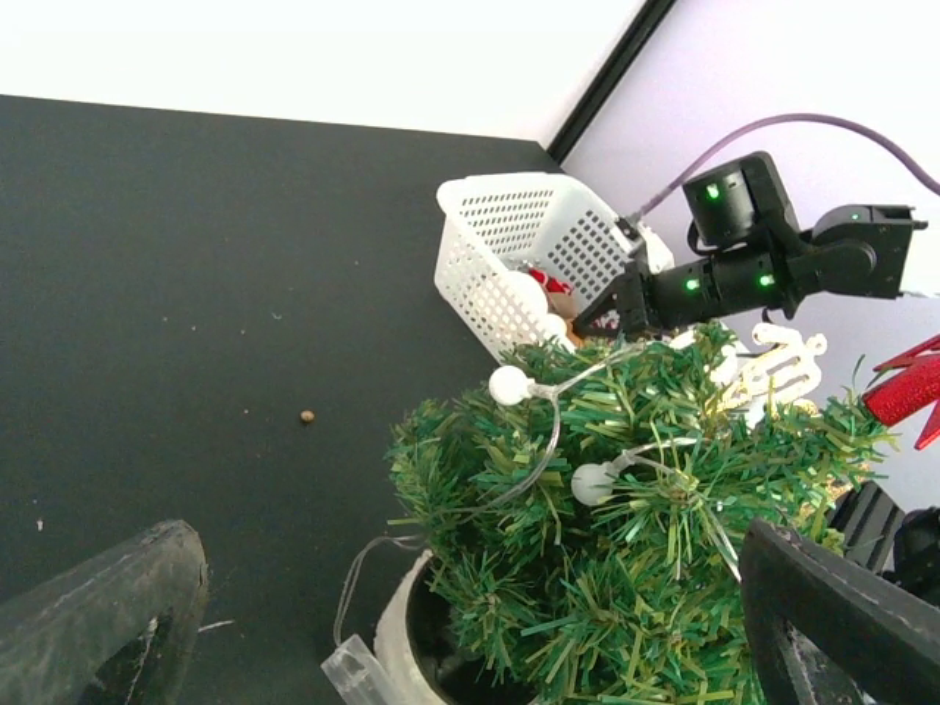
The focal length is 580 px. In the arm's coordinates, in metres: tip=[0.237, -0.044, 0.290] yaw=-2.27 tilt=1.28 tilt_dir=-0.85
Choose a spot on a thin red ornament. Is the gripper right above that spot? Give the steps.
Thin red ornament: at (912, 389)
Going straight down, the gripper lands: below the image
Offset right in the image: about 0.124 m
Offset up in the image: about 0.066 m
Image right, in the arm's axes = (cos(yaw), sin(yaw)) = (cos(-2.27), sin(-2.27)) = (-0.644, -0.765)
Image up, in the arm's axes = (-sin(yaw), cos(yaw)) = (0.765, -0.644)
Move = offset right * image right + offset up * image up = 0.124 * (-0.644, -0.765) + 0.066 * (0.765, -0.644) = (-0.029, -0.137) m
New position = tip + move = (0.237, -0.044) + (-0.029, -0.137) = (0.208, -0.181) m
Length of the move = sqrt((-0.029)^2 + (-0.137)^2) = 0.140 m
Lined up (within 0.02 m)? 0.140 >= 0.02, so no
